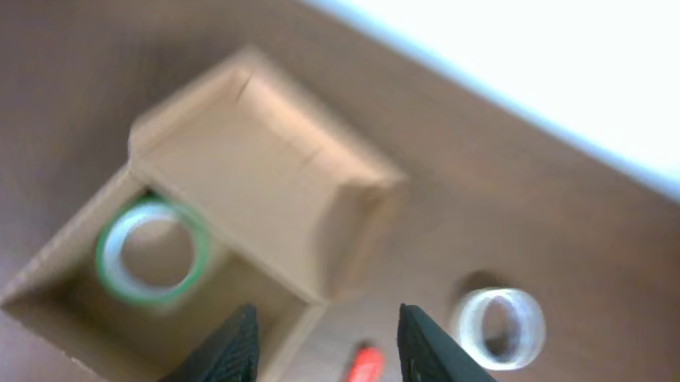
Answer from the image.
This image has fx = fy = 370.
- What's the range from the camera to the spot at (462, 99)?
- 52.4 centimeters from the camera.
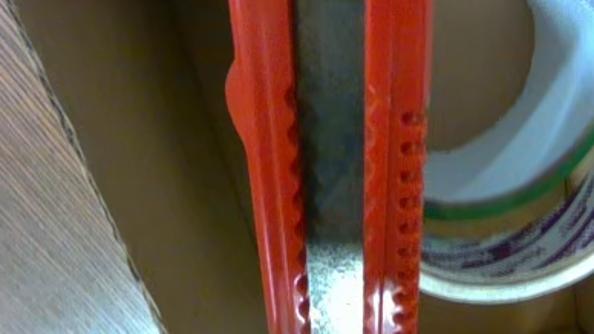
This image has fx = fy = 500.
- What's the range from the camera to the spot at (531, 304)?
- 21.3 centimeters from the camera.
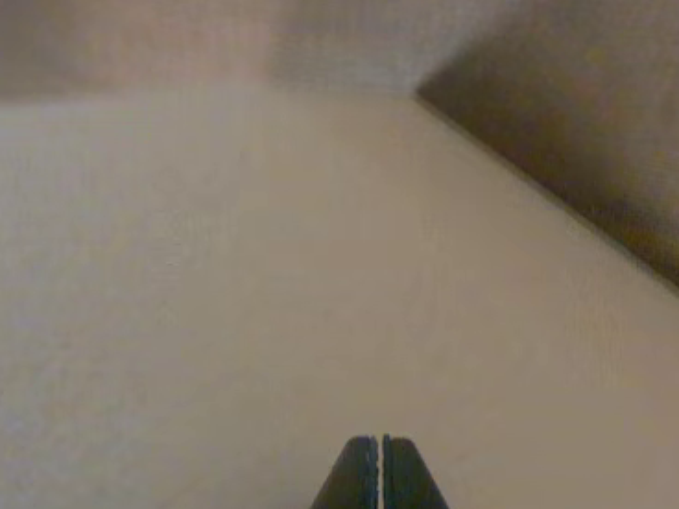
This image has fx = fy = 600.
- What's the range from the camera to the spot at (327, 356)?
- 14.3 centimeters from the camera.
